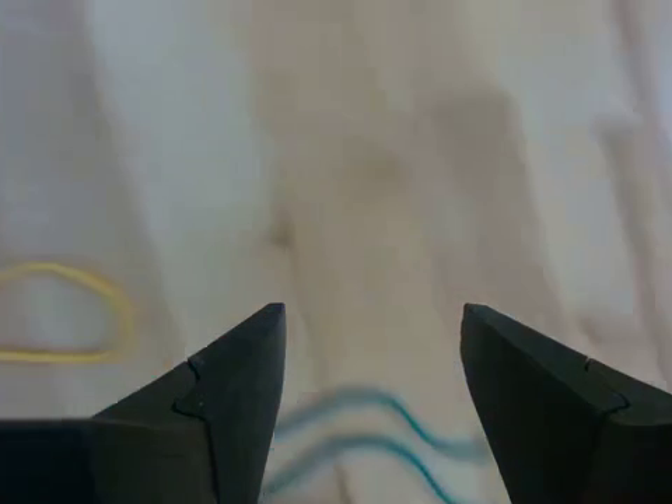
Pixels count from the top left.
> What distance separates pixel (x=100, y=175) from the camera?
Its depth is about 14.9 centimetres.
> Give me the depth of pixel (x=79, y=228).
Pixel (x=79, y=228) sits about 14.9 centimetres away.
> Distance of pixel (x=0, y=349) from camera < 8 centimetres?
No
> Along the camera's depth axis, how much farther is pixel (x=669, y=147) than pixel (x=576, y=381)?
The gap is 9.7 centimetres.
